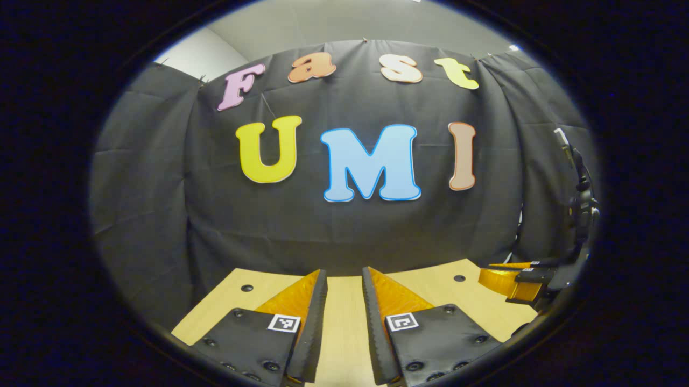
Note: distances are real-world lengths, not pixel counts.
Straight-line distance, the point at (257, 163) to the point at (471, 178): 1.01 m.
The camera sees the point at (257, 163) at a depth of 0.72 m.
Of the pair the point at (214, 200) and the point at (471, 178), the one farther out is the point at (214, 200).
